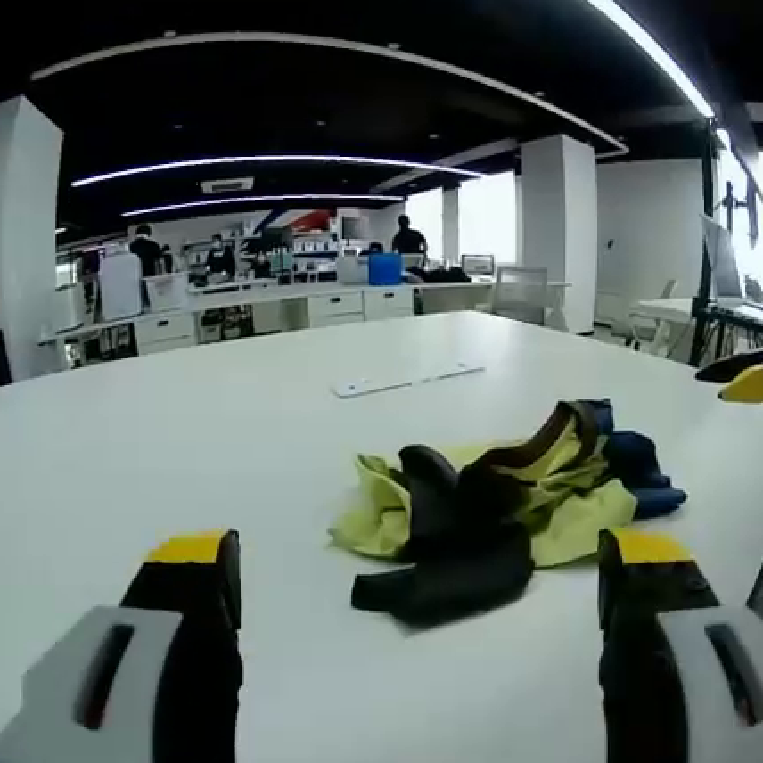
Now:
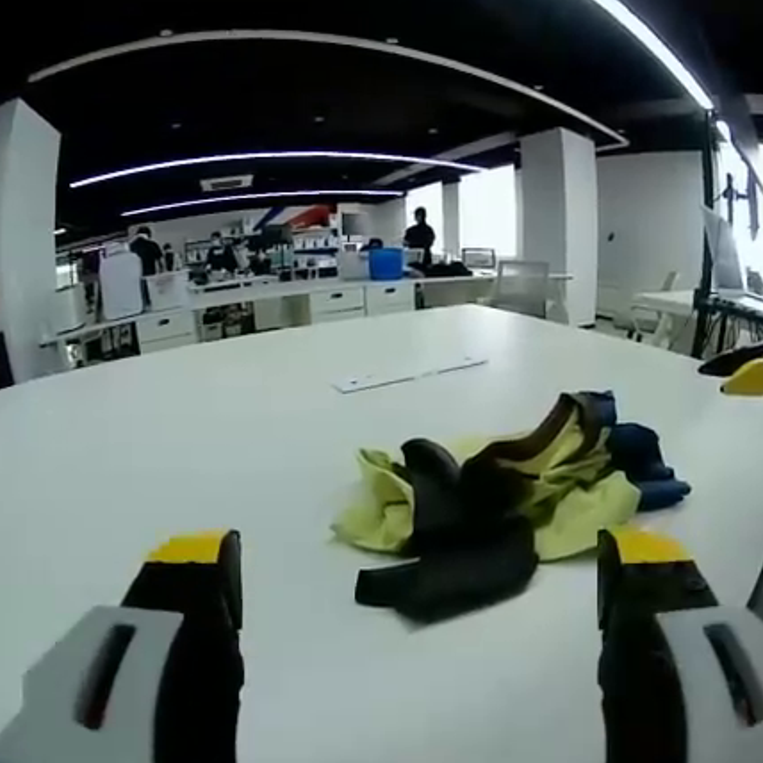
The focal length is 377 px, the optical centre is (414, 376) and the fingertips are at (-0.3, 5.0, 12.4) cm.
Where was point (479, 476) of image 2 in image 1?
[476, 483]
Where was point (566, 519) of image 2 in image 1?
[562, 526]
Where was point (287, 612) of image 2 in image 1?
[284, 614]
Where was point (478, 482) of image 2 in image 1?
[475, 488]
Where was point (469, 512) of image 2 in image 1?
[466, 518]
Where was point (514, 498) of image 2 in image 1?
[511, 504]
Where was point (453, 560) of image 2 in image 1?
[450, 566]
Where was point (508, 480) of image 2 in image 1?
[505, 487]
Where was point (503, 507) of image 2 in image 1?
[500, 513]
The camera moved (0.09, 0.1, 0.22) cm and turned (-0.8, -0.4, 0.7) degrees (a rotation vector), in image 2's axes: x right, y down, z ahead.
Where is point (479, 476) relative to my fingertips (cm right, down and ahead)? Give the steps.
Same point in image 1: (476, 483)
Lens distortion: small
Corrected for the turn = (476, 483) rotated by (0.8, 0.4, -0.7) degrees = (480, 477)
Shift in x = 480 − 479 = 1 px, too small to triangulate
Depth by eye ≈ 26.5 cm
Right of the camera ≈ 4.7 cm
Down from the camera ≈ 7.3 cm
Offset = (right, down, depth) − fingertips = (4.7, 7.3, 26.5) − (-0.3, 5.0, 12.4) = (5.0, 2.3, 14.1) cm
If I closed now, would that point be between the fingertips? no
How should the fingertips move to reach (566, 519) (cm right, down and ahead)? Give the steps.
Same point in image 1: (562, 526)
Lens distortion: too large to triangulate
Depth by eye ≈ 27.1 cm
Right of the camera ≈ 12.2 cm
Down from the camera ≈ 11.5 cm
Offset = (right, down, depth) − fingertips = (12.2, 11.5, 27.1) − (-0.3, 5.0, 12.4) = (12.5, 6.5, 14.7) cm
If I closed now, would that point be between the fingertips? no
